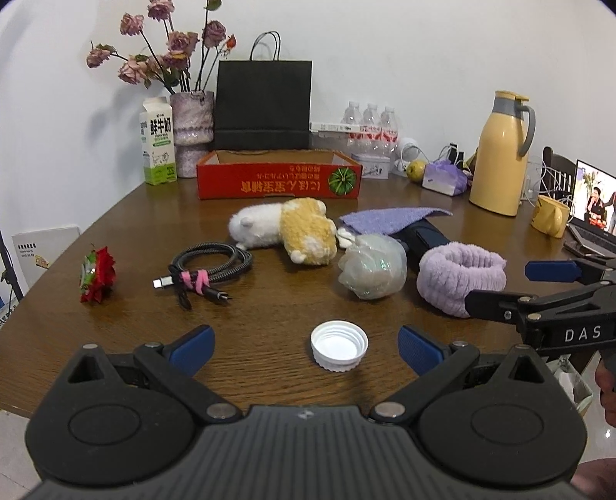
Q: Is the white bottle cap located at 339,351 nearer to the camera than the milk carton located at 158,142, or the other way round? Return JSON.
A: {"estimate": "white bottle cap"}
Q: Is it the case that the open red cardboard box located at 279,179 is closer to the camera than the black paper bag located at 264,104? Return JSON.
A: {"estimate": true}
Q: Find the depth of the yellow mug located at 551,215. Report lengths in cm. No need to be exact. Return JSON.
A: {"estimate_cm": 47}
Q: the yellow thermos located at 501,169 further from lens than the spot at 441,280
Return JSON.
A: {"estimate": true}
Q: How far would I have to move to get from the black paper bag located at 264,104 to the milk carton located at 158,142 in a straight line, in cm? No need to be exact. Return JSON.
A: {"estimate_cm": 29}
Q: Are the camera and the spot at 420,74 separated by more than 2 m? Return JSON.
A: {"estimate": false}
